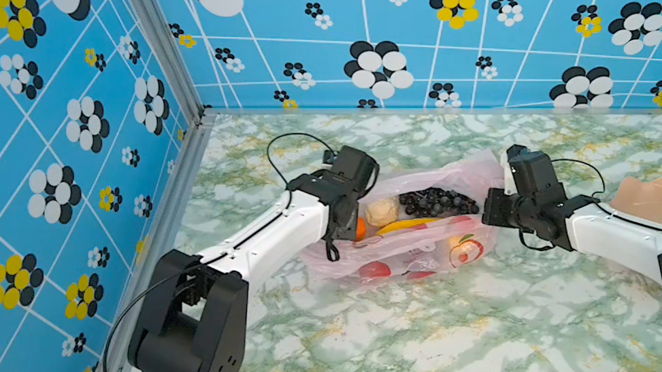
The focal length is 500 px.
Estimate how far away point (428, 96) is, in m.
1.251
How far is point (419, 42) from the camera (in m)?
1.122
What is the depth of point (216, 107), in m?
1.252
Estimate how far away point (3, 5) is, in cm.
68.3
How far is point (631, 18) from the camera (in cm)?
107.5
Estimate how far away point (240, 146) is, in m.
1.160
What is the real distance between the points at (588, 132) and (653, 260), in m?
0.669
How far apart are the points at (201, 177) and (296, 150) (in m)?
0.213
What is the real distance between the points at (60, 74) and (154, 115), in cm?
30.9
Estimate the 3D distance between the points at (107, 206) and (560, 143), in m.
0.949
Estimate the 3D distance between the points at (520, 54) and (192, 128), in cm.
82.0
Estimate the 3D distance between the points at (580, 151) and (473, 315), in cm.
47.3
